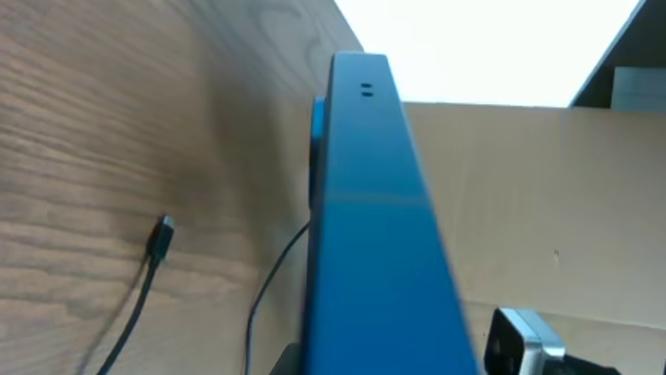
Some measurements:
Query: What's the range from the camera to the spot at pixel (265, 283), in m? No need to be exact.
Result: Around 0.51 m.
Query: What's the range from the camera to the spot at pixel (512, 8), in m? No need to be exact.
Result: Around 0.61 m.
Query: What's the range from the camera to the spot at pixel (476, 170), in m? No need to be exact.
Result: Around 1.01 m.
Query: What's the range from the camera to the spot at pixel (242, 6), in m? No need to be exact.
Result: Around 0.41 m.
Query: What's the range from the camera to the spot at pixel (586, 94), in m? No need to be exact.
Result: Around 0.97 m.
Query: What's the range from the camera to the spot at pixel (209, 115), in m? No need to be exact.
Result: Around 0.38 m.
